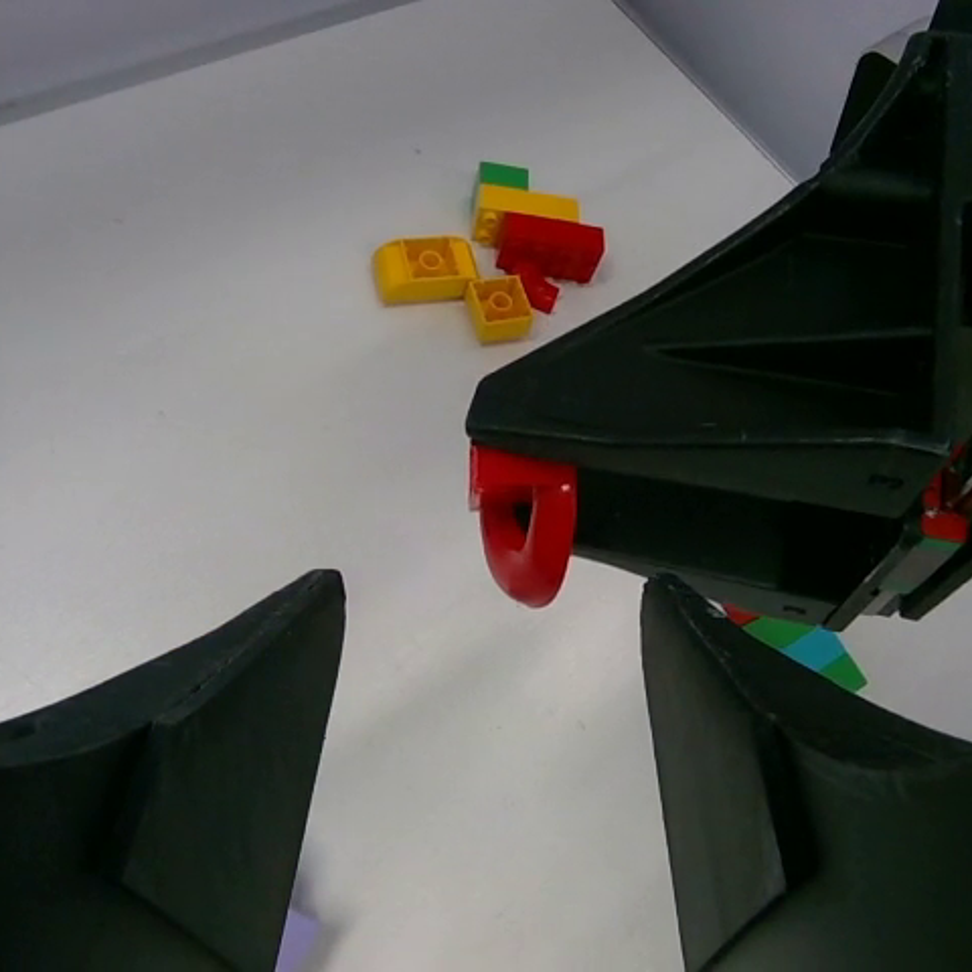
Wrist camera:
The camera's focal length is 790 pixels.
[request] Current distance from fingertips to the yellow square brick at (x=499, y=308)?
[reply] Something like 336mm.
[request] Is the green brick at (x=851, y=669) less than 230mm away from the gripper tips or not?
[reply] no
